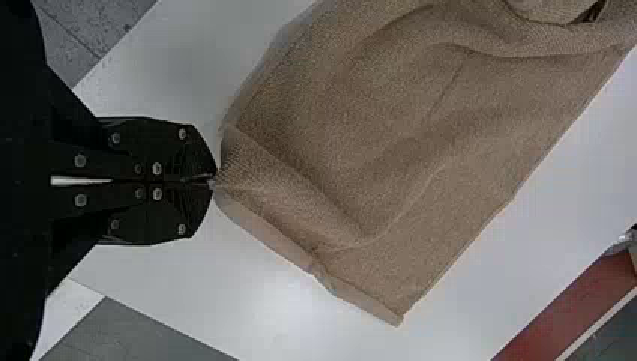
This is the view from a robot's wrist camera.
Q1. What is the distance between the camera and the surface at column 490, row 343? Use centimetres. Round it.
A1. 47 centimetres

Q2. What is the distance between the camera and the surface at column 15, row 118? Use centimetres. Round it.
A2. 9 centimetres

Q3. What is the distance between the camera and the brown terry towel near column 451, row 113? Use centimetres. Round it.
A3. 30 centimetres

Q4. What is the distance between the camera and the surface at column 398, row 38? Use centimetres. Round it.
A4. 26 centimetres

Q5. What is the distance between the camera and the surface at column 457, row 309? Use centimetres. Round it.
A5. 42 centimetres

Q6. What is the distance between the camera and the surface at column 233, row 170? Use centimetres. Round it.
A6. 22 centimetres

